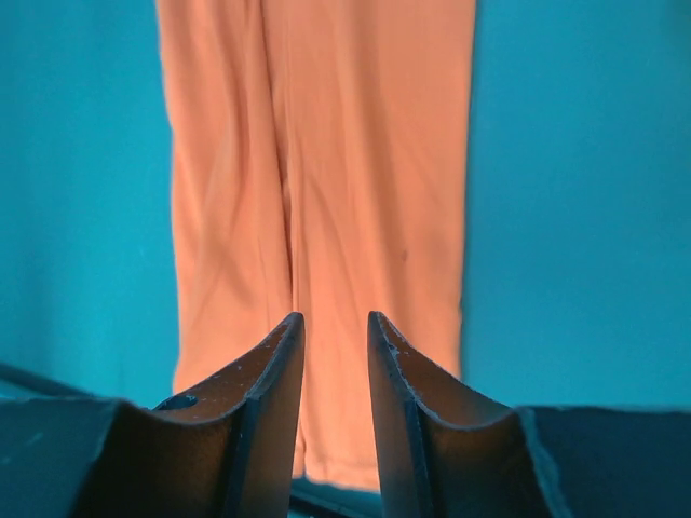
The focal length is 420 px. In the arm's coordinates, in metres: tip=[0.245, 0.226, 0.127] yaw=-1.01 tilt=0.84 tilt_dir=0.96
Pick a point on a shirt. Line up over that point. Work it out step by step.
Shirt: at (324, 173)
Spot straight below the gripper: (410, 277)
Error right in the picture: about -0.054 m
Error up in the picture: about 0.061 m
Picture right, in the arm's axes = (cos(yaw), sin(yaw)) = (cos(-1.01), sin(-1.01)) = (0.532, -0.847)
Picture up, in the arm's axes = (-sin(yaw), cos(yaw)) = (0.847, 0.532)
Move = error right * picture right + error up * picture up = -0.054 * (0.532, -0.847) + 0.061 * (0.847, 0.532) = (0.023, 0.078) m
New position = tip + move = (0.245, 0.226) + (0.023, 0.078) = (0.268, 0.304) m
Distance to move = sqrt(0.023^2 + 0.078^2) = 0.081 m
Already lined up (within 0.02 m)? 0.081 >= 0.02, so no
